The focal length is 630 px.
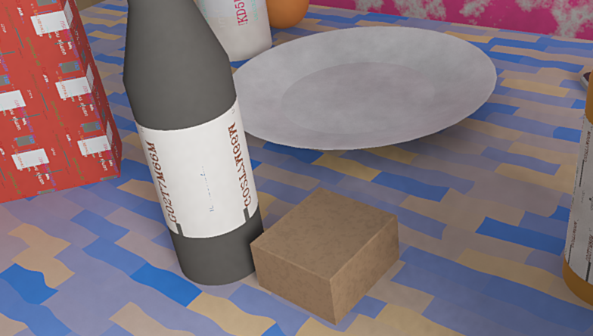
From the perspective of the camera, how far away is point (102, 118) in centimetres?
50.4

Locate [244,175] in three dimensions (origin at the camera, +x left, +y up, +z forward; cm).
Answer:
(3.1, -0.5, 37.6)

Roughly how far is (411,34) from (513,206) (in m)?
0.28

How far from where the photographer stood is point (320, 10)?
2.641 ft

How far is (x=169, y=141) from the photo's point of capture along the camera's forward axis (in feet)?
1.12

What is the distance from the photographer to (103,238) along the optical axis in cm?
45.8

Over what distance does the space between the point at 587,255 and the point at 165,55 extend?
24.6cm

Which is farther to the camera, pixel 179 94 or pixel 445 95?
pixel 445 95

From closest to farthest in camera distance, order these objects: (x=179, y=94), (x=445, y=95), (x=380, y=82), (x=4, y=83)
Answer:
(x=179, y=94), (x=4, y=83), (x=445, y=95), (x=380, y=82)

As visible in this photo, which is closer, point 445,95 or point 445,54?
point 445,95

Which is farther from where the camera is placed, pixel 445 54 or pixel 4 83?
pixel 445 54

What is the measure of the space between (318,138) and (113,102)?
254mm

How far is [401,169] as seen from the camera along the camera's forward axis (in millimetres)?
483

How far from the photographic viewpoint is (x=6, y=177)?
50.5 centimetres

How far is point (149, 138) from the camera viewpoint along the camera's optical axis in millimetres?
348

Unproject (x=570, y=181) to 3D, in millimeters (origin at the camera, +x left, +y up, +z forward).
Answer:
(-194, -9, 443)

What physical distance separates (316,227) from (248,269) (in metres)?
0.06

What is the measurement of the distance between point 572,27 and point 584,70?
304mm

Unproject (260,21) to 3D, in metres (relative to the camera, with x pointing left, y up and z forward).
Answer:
(0.040, 0.161, 0.693)

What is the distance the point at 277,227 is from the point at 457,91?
0.823 ft

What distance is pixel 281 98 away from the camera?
0.60 meters

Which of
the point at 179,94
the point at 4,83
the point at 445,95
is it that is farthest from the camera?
the point at 445,95

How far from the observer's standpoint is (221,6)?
668mm
